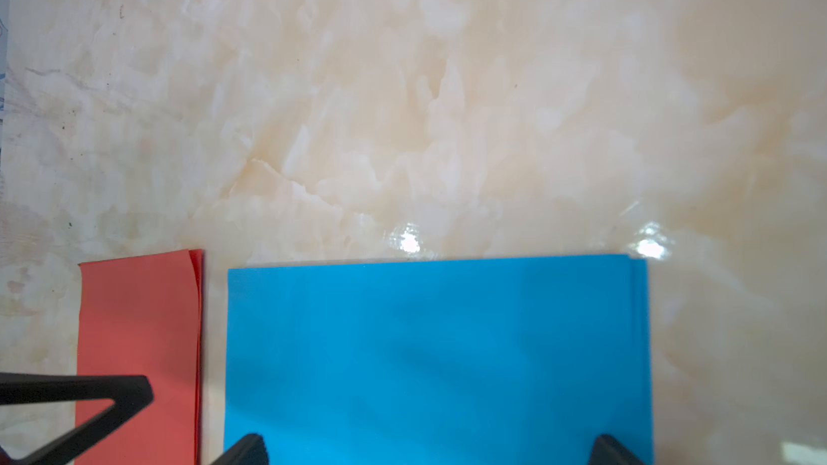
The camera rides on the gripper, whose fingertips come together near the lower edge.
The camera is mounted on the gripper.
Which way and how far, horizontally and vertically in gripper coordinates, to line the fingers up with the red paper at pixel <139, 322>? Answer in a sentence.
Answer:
Go 20.6 centimeters to the left and 4.8 centimeters down.
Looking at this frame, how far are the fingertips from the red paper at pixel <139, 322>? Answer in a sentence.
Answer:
I'd put it at 24.9 centimeters.
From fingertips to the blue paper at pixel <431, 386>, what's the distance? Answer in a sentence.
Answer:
It measures 3.0 centimeters.
